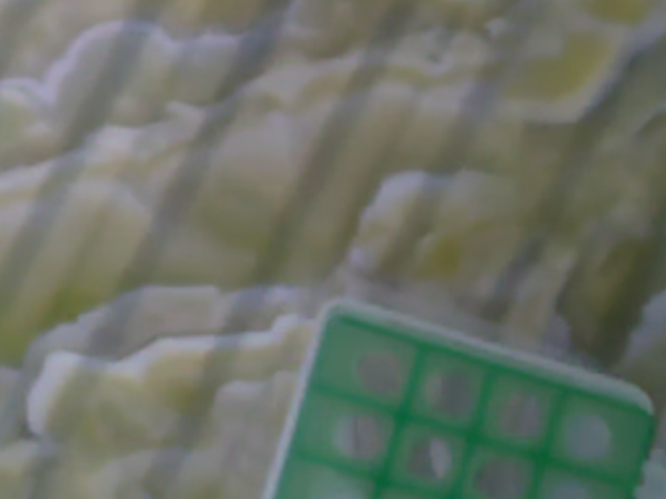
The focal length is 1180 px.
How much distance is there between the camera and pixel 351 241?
1.375ft

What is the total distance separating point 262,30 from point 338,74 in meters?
0.031

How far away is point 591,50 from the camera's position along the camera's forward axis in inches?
16.32

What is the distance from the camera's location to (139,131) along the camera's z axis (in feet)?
1.368

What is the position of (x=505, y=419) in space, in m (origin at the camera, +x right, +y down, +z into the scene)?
(0.042, 0.041, 0.286)

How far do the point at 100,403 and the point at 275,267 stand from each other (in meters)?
0.079

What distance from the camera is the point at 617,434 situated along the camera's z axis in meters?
0.287

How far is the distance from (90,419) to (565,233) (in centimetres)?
18.1

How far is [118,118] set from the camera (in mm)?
417

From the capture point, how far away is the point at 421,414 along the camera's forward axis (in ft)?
0.936

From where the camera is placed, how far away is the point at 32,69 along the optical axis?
0.416m

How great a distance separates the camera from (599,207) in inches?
16.45

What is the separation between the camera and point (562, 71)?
0.415 m

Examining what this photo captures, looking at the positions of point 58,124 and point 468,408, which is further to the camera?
point 58,124

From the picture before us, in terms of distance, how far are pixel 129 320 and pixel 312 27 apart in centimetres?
12.2

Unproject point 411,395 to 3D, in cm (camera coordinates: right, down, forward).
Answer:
(1.9, 3.5, 28.5)

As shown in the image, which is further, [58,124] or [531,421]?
[58,124]

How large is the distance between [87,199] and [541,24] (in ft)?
0.566

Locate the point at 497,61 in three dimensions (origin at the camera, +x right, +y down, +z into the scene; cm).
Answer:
(5.8, -6.7, 41.5)

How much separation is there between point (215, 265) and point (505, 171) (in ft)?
0.356
